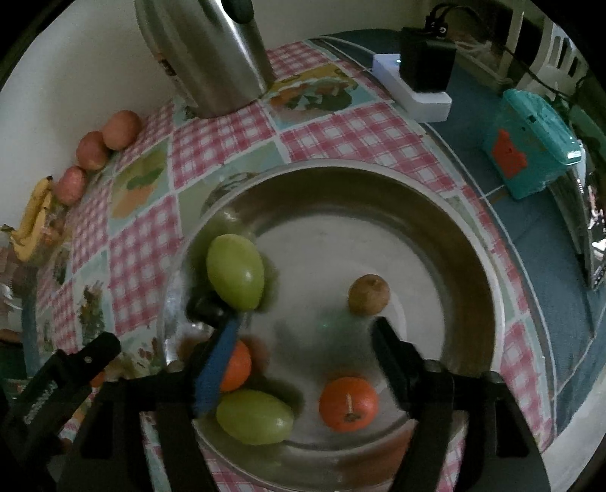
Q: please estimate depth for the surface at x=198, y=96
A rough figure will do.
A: 21 cm
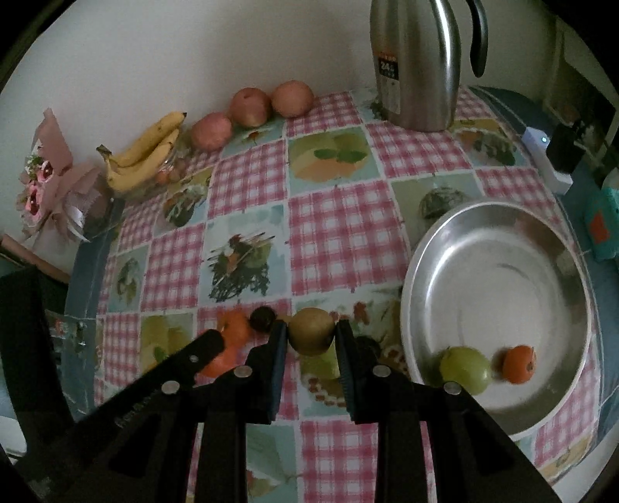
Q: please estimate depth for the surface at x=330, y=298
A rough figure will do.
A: 23 cm
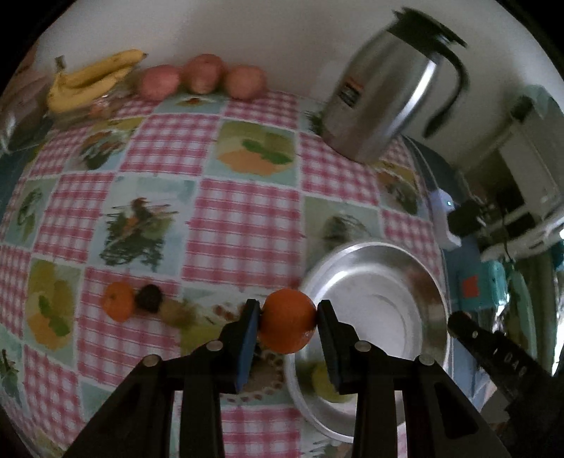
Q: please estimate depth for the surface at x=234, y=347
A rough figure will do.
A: 8 cm
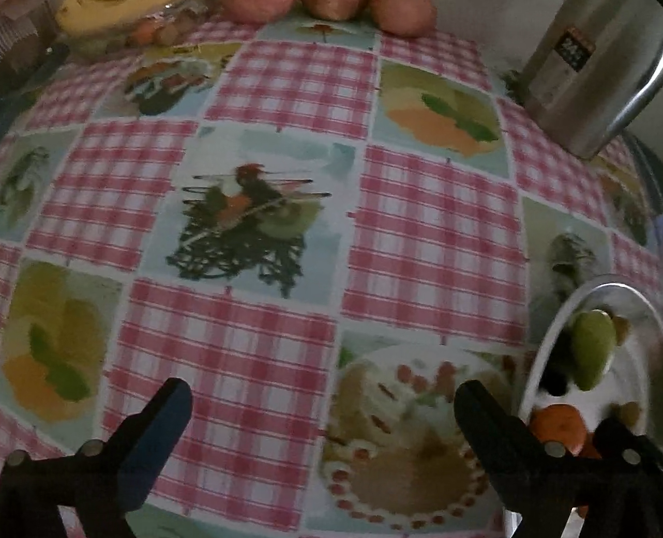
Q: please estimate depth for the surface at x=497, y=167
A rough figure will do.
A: 22 cm
